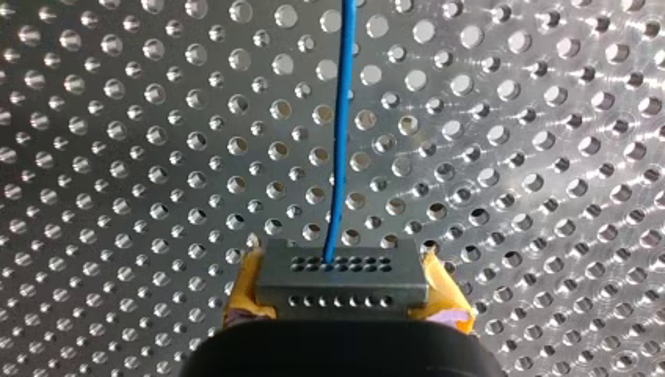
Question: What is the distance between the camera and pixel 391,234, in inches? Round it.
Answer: 9in.

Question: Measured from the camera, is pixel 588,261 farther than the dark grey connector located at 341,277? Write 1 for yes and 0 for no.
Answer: 1

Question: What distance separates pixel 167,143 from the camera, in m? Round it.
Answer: 0.23m.

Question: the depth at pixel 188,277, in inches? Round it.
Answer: 10in.

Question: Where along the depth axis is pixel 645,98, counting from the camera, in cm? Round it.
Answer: 20cm.

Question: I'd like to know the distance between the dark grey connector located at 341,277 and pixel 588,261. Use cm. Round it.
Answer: 17cm.

